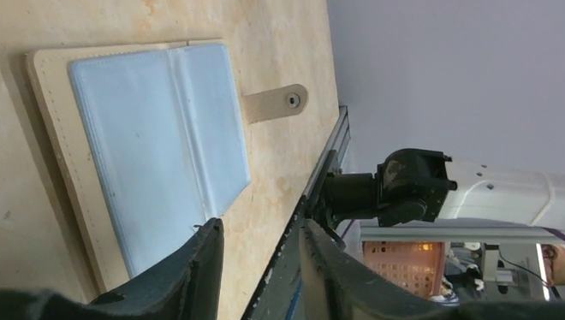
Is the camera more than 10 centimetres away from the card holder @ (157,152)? Yes.
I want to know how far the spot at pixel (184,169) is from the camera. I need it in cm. It's roughly 18.9 centimetres from the lens.
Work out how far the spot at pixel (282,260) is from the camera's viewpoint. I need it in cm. Looks like 34.0 centimetres.
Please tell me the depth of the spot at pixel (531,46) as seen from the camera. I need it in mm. Looks like 655 millimetres.
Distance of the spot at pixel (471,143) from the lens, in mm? 748 millimetres.
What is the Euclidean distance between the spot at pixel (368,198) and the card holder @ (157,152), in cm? I'd say 35.2 centimetres.
